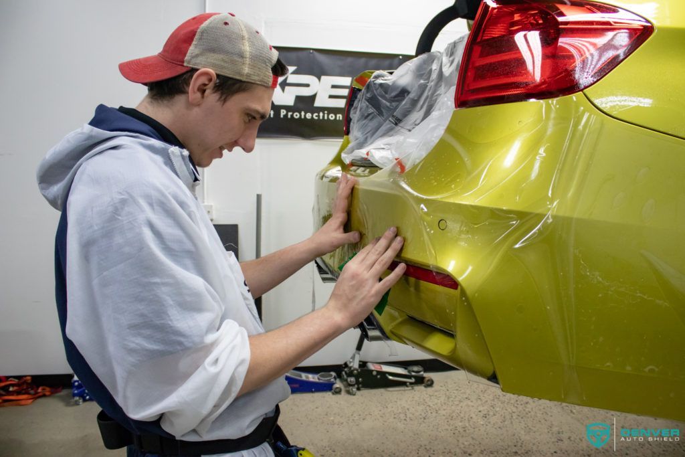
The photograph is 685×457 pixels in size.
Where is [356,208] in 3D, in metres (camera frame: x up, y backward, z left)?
(0.06, -1.22, -0.04)

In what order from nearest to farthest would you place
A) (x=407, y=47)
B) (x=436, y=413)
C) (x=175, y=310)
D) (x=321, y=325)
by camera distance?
(x=175, y=310) < (x=321, y=325) < (x=436, y=413) < (x=407, y=47)

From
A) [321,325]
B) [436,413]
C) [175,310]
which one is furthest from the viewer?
[436,413]

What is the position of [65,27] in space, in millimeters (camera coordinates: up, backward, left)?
(1304, -2846, 1796)

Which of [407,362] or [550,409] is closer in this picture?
[550,409]

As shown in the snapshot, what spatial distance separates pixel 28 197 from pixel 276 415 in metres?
2.75

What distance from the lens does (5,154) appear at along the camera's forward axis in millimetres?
2885

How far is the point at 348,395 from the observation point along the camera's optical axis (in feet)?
9.56

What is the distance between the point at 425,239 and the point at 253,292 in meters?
0.88

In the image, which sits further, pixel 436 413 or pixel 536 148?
pixel 436 413

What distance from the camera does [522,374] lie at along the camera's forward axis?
77 cm

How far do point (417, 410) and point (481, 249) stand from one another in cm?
223

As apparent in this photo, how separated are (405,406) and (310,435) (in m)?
0.65

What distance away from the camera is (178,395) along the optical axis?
0.75 metres

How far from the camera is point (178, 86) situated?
3.15 ft

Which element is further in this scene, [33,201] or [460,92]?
[33,201]

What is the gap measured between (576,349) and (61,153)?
102 cm

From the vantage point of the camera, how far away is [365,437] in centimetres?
240

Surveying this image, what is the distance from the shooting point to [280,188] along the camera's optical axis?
3166 millimetres

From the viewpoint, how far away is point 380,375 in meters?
2.96

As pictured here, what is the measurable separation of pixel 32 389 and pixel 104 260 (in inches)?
115

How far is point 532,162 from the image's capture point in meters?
0.74

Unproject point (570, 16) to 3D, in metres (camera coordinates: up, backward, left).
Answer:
(0.37, -0.76, -0.39)
